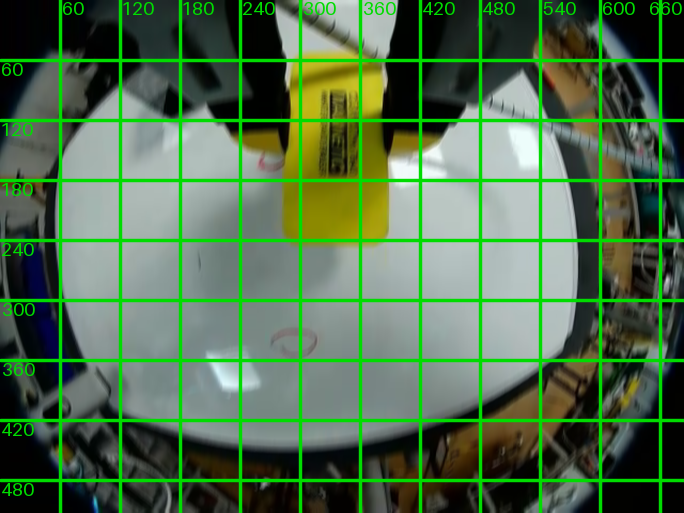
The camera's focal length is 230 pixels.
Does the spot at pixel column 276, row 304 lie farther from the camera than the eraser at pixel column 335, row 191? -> yes
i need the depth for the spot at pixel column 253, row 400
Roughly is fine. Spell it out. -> eighteen centimetres
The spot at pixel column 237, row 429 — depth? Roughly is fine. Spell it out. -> nineteen centimetres
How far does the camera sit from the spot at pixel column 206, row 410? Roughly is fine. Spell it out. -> nineteen centimetres
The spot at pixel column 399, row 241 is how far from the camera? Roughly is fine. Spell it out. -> eighteen centimetres
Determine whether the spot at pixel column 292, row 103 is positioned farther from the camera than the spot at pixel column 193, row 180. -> no
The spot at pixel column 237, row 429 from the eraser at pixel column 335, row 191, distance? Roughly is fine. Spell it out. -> twenty-eight centimetres
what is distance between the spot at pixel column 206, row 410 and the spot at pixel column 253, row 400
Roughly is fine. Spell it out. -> eight centimetres
